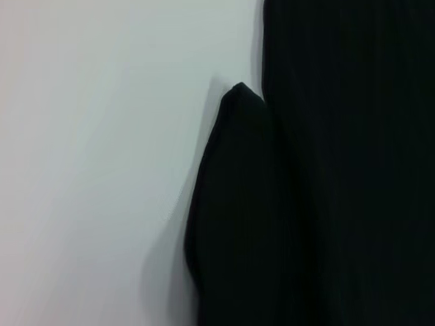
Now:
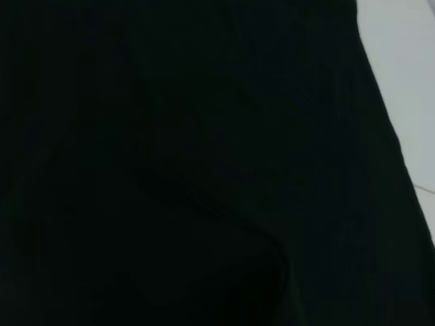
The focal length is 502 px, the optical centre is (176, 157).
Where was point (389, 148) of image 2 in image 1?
out of view
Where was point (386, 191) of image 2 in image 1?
out of view
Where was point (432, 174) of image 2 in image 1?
out of view
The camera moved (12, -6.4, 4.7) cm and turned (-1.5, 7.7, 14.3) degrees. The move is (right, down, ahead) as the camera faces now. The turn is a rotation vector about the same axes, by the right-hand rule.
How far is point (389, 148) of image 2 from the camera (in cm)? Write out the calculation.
In image 1: out of view, so can't triangulate
Depth ≈ 55.1 cm
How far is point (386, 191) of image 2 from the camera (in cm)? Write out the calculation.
In image 1: out of view, so can't triangulate
Depth ≈ 50.5 cm
